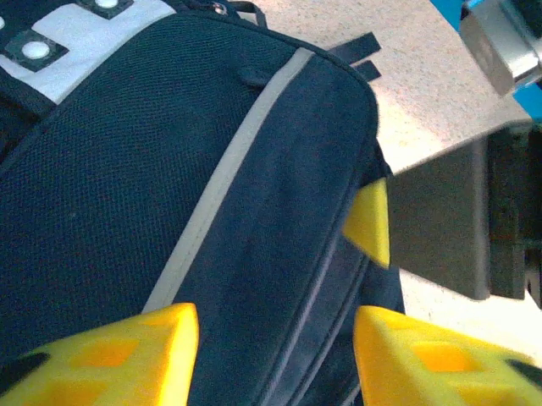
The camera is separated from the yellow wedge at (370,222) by 5 in.
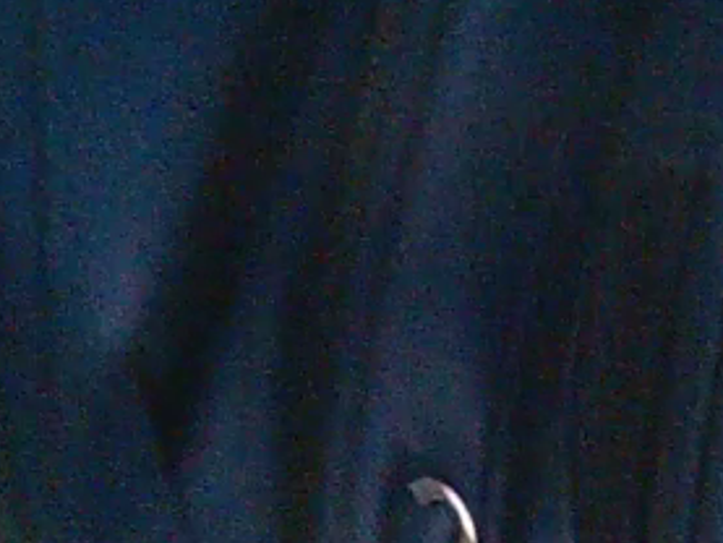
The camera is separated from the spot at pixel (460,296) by 5 in.
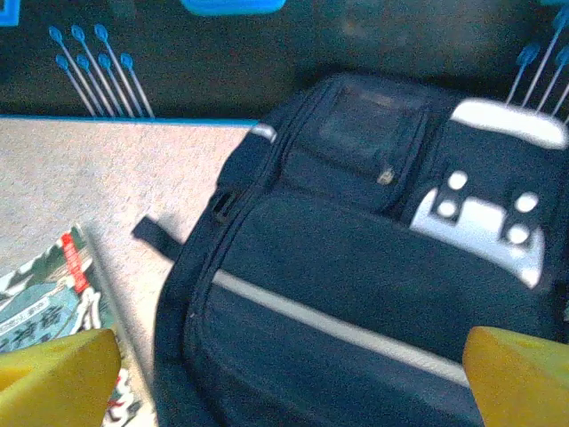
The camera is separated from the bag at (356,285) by 10 in.
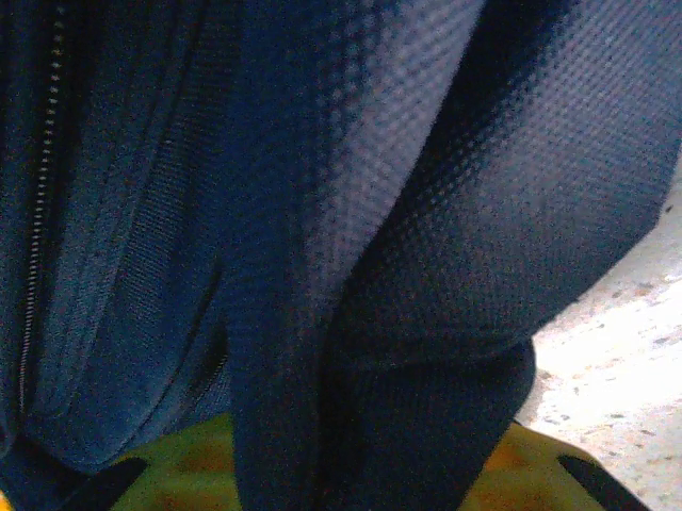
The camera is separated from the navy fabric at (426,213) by 2 in.
